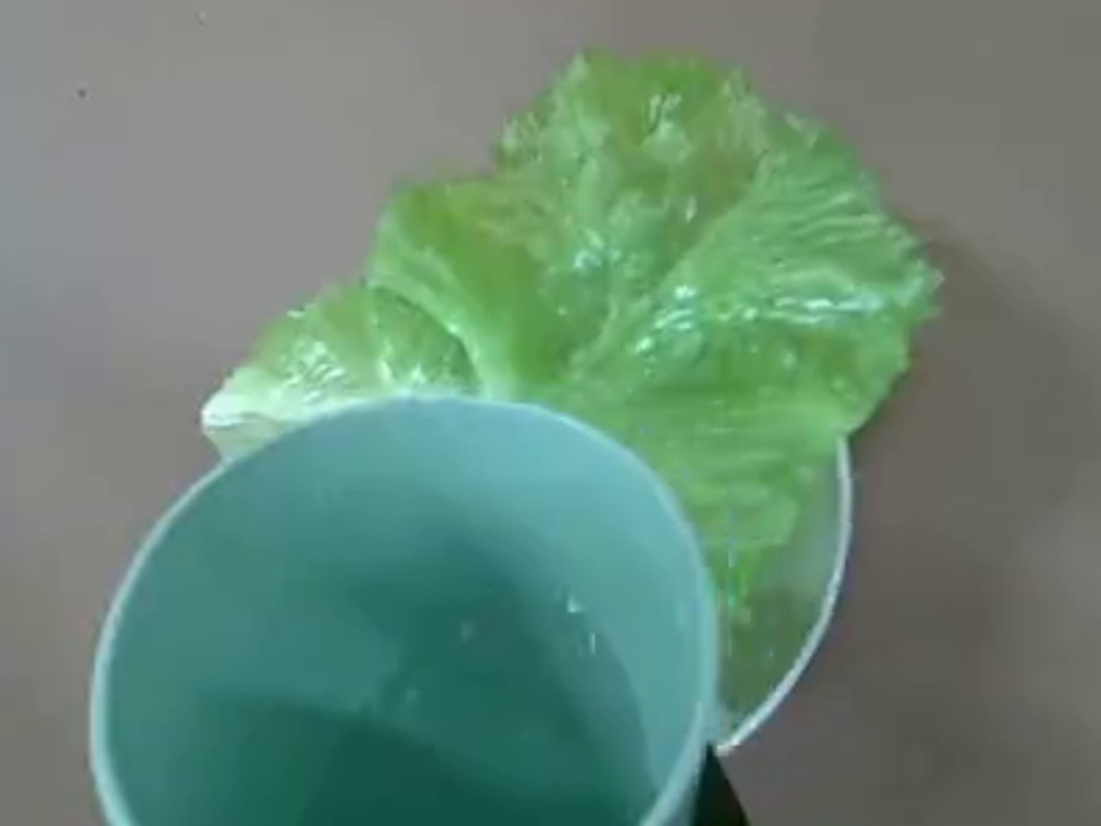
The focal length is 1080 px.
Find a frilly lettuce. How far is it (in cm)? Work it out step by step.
Location: (646, 318)
Edges: (390, 202), (809, 485)
Apparent span = √((809 - 390)² + (485 - 202)²) = 506 px
Real span ≈ 10.4 cm
Distance = focal length · real span / apparent span = 1080 · 10.4 / 506 = 22.2 cm
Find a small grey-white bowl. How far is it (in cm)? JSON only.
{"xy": [810, 607], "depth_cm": 20.1}
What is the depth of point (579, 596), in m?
0.14
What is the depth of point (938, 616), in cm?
23.4
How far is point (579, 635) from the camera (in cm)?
14.8
